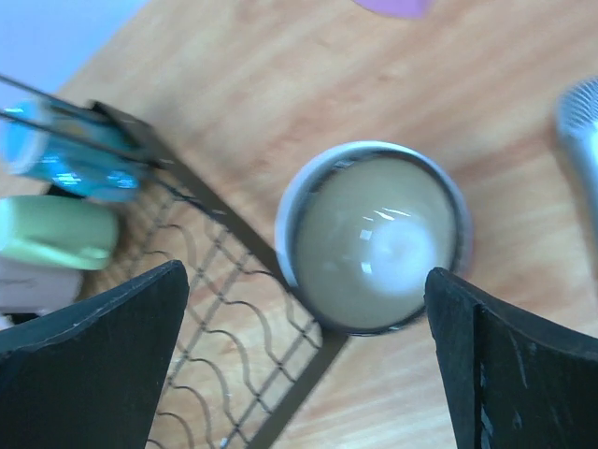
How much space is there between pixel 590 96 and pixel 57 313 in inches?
11.01

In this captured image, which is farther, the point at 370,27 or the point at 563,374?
the point at 370,27

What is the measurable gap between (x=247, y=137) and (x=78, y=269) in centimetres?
28.0

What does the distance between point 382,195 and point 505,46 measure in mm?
163

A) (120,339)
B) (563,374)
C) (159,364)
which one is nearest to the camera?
(563,374)

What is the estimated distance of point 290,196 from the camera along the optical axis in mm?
258

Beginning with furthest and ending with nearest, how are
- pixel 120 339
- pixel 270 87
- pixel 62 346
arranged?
pixel 270 87 > pixel 120 339 > pixel 62 346

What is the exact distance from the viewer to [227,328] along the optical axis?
15.23 inches

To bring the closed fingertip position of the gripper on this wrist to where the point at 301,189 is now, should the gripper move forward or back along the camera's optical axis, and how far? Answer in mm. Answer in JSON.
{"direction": "forward", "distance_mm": 108}

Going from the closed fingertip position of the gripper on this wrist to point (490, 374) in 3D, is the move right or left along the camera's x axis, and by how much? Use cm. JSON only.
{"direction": "right", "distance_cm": 4.1}

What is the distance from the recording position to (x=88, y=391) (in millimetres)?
89

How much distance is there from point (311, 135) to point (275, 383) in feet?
0.742

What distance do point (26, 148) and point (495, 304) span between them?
0.429 metres

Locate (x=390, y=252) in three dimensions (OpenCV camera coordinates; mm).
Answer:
(61, 18, 266)

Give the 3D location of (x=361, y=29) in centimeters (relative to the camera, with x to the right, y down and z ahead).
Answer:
(5.8, -18.1, 36.8)

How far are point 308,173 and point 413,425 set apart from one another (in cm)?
20.1

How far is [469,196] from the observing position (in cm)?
29.5

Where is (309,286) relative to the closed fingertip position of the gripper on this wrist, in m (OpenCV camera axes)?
(0.005, 0.022, 0.105)

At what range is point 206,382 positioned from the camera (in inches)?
15.82

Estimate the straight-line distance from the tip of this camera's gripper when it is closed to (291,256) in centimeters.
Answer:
10.9

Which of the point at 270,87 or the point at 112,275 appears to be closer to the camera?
the point at 270,87

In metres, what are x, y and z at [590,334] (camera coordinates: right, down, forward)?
(0.185, 0.070, 0.242)

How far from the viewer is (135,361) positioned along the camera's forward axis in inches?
4.33

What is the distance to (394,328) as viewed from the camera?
0.206 m

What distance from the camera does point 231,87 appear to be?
448mm

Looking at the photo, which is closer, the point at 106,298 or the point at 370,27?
the point at 106,298

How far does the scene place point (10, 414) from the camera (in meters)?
0.068
